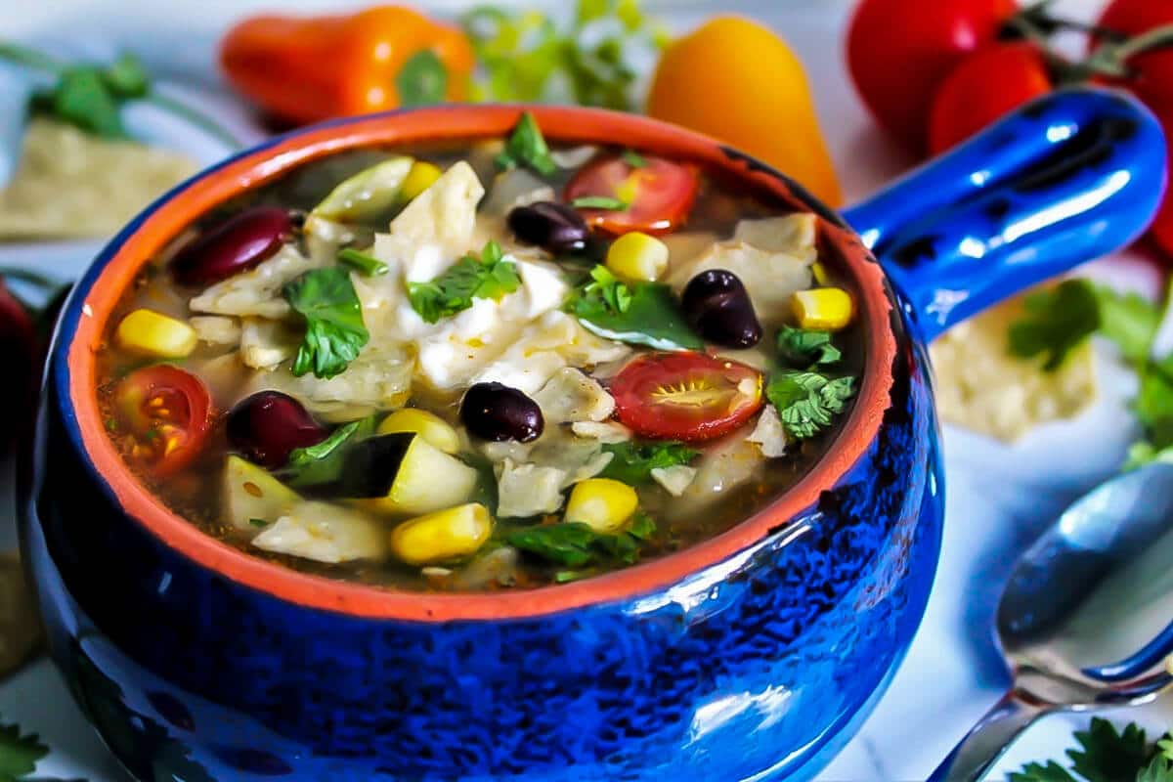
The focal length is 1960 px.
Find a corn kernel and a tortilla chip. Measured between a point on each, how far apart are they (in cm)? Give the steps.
Corn kernel: at (442, 535), depth ≈ 24.0 cm
Tortilla chip: at (1005, 379), depth ≈ 35.3 cm
Offset across the image ≈ 9.5 cm
Depth offset = 35.3 − 24.0 = 11.3 cm
Total distance = √(offset across the image² + depth offset²) = √(9.5² + 11.3²) = 14.8 cm
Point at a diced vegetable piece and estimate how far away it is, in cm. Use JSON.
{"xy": [324, 535], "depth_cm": 24.3}
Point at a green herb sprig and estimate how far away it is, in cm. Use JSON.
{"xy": [464, 283], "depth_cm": 28.0}
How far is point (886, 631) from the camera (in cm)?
25.7
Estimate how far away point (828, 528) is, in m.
0.24
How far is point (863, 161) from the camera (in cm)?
43.1
